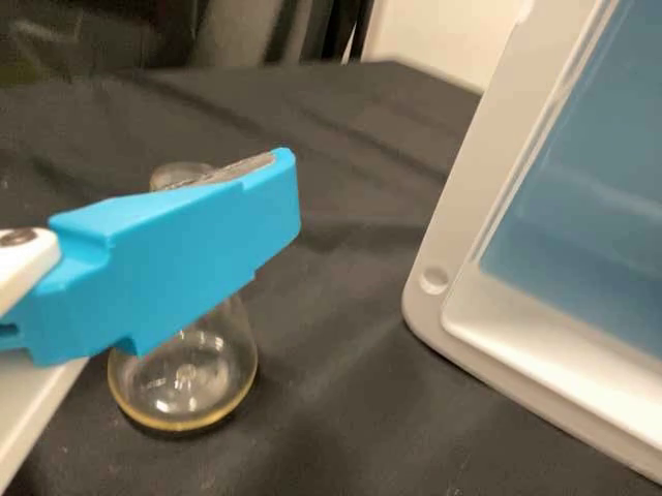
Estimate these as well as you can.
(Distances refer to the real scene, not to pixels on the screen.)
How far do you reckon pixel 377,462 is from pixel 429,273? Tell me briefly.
The distance from pixel 377,462 to pixel 429,273 is 123 millimetres.
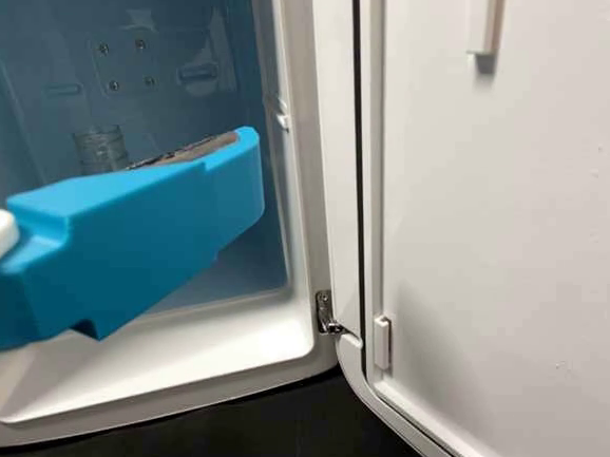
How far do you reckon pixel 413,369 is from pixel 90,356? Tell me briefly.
The distance from pixel 413,369 to pixel 90,356 is 230 millimetres.
